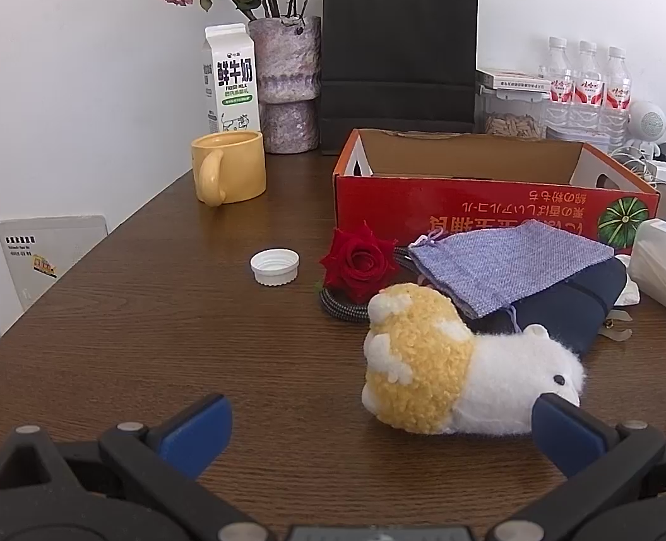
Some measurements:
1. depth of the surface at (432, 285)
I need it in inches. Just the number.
13.4
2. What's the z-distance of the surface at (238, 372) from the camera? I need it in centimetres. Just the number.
29.8
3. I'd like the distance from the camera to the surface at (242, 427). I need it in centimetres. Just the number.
25.5
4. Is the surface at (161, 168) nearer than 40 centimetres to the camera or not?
No.
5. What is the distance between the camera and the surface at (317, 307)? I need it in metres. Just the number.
0.364
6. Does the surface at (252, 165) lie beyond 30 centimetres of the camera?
Yes.
